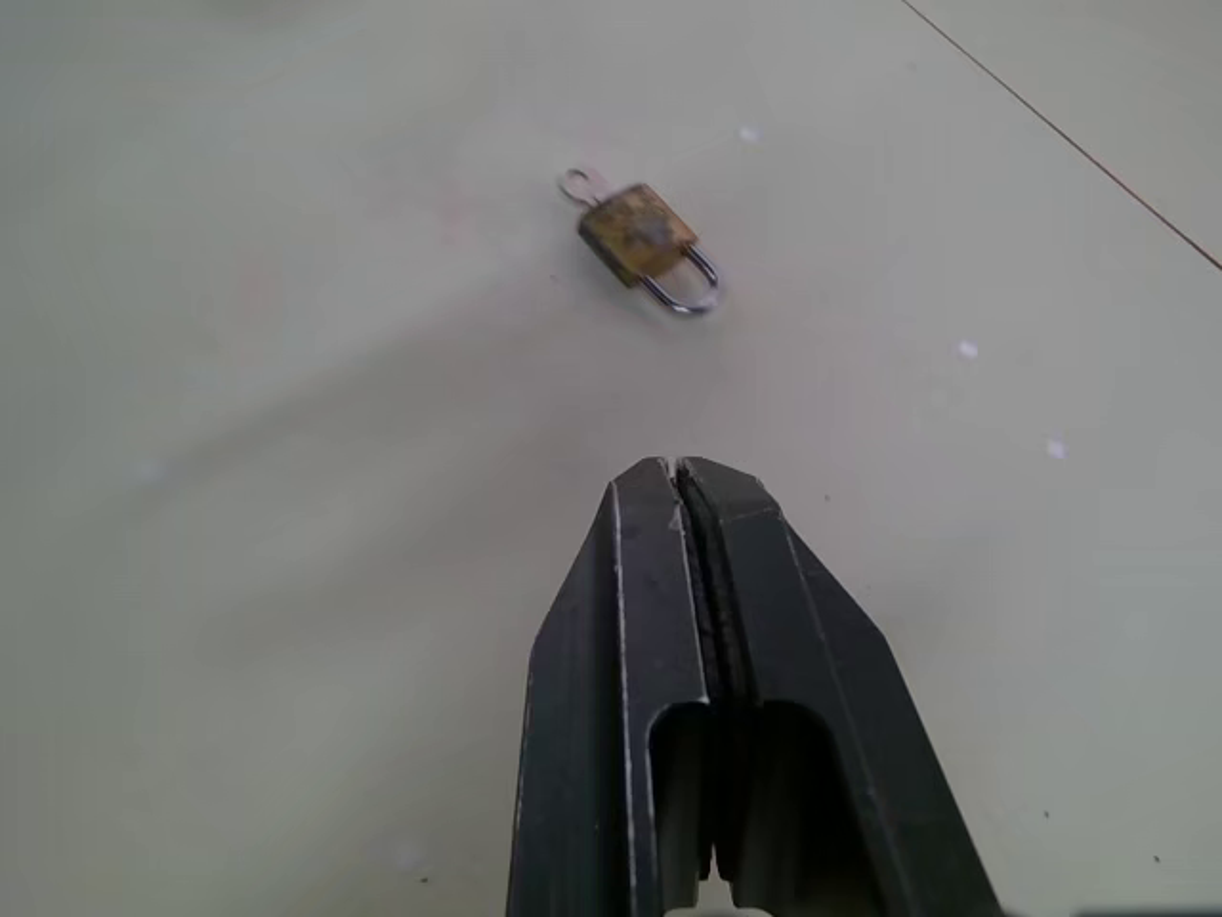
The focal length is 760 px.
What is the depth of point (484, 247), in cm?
19.2
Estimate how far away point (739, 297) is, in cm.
20.0
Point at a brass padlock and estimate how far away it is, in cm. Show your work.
Position in the image: (631, 228)
Endpoints: (571, 170), (711, 310)
Apparent span = √((711 - 571)² + (310 - 170)²) = 198 px
Physical span ≈ 5.6 cm
Distance from the camera = focal length · physical span / apparent span = 760 · 5.6 / 198 = 21.5 cm
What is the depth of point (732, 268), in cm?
20.4
